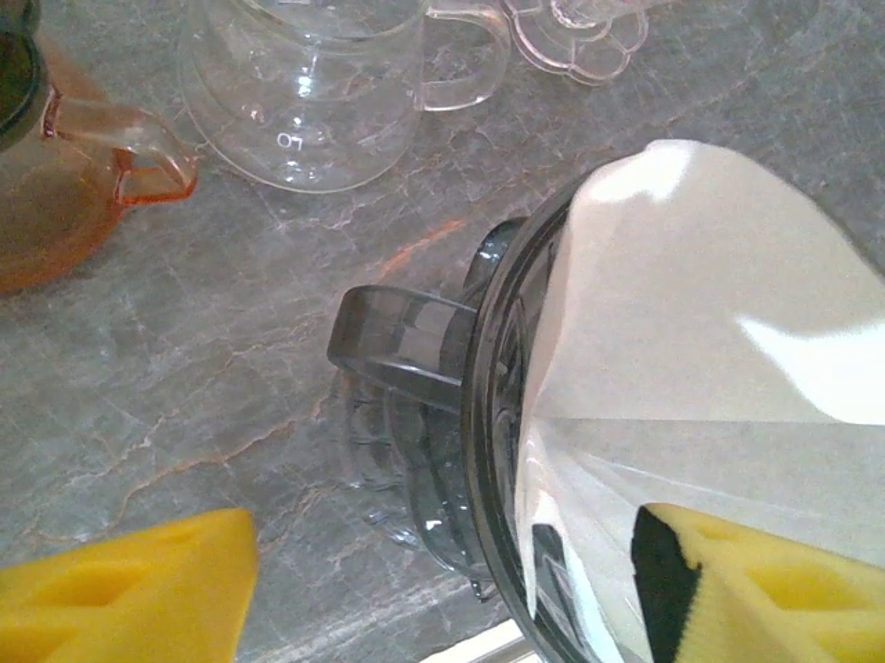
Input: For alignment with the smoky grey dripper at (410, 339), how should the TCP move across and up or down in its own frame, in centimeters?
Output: left: 0.6 cm, up: 3.1 cm
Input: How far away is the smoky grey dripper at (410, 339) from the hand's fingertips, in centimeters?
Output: 3.4 cm
